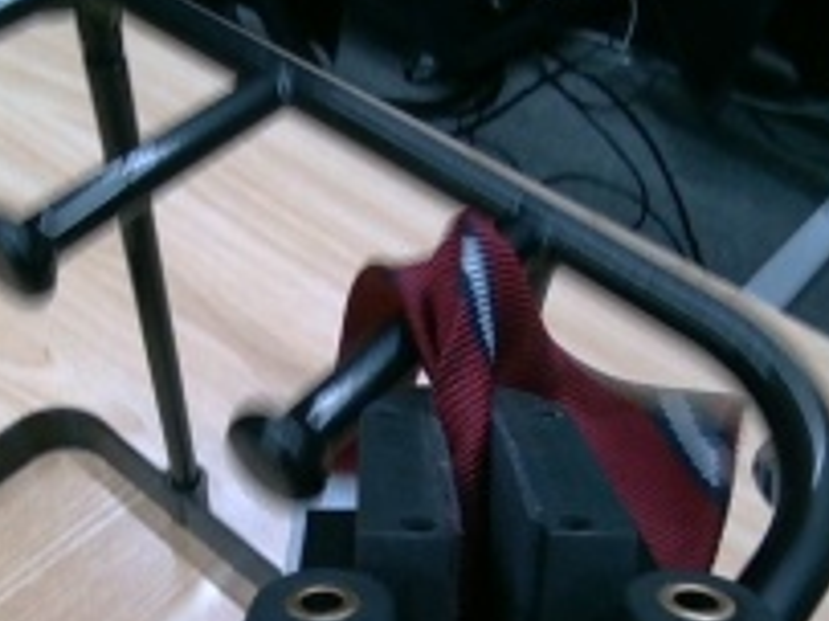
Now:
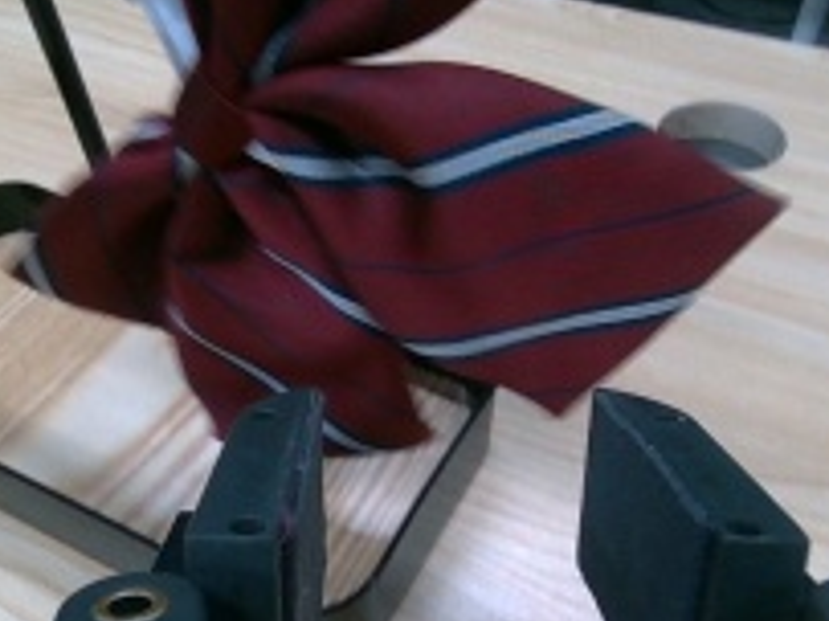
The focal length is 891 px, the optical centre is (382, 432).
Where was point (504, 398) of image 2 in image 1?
out of view
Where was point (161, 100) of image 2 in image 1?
[246, 295]
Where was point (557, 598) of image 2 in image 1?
out of view
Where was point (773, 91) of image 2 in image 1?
out of view
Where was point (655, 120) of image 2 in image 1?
[751, 451]
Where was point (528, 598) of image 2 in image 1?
out of view
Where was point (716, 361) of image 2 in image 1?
out of view
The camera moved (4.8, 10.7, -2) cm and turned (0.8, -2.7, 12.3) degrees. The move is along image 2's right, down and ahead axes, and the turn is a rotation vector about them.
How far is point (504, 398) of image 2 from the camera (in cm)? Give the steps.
Same point in image 1: out of view, so can't triangulate
Estimated depth ≈ 27.2 cm
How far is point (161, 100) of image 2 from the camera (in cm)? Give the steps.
Same point in image 1: (246, 295)
Lens distortion: small
Without the rotation = (246, 295) rotated by (-0.8, 2.7, -12.3) degrees = (264, 336)
Parallax in y = 336 - 100 = 236 px
Pixels from centre = 336 - 432 = -96 px
Depth = (focal length * move down - pixels from centre * move ahead) / parallax = (891 * 10.7 - (-96) * (-2)) / 236 = (9533.7 - 192) / 236 = 9341.7 / 236 = 39.6 cm
